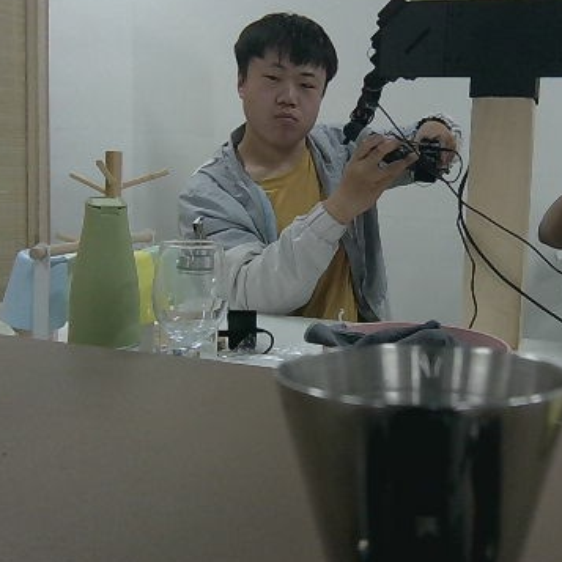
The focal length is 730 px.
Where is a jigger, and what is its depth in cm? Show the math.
Location: (421, 507)
Endpoints: (304, 481), (542, 481)
Size in the image = 542 − 304 = 238 px
True size ≈ 7.9 cm
Depth = focal length × true size ÷ size in the image = 730 × 7.9 ÷ 238 = 24.2 cm
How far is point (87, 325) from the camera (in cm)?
73.3
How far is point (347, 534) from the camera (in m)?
0.235
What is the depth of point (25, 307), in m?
0.850
